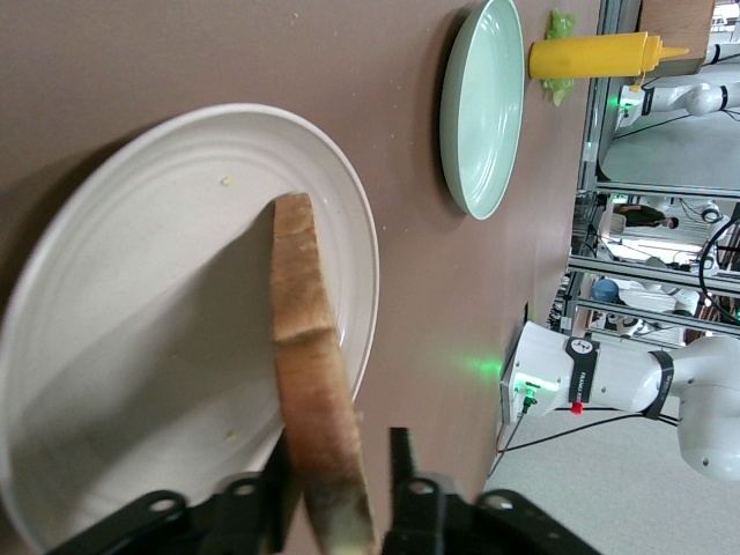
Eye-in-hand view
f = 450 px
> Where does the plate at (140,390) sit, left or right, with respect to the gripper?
From what I can see, left.
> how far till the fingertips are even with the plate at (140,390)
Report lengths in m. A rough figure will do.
I'd say 0.01 metres.
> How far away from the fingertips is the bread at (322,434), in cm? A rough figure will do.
I estimate 4 centimetres.
